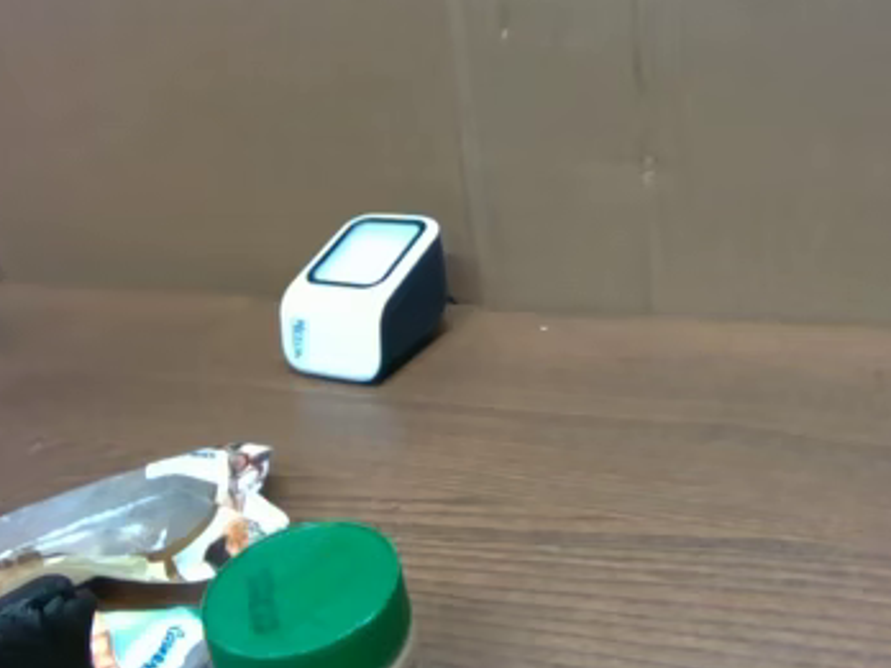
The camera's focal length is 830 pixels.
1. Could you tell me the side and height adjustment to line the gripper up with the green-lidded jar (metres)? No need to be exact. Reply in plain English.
Slide 0.07 m to the left and 0.12 m down.
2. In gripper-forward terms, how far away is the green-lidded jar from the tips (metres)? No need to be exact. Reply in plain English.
About 0.12 m, forward only.
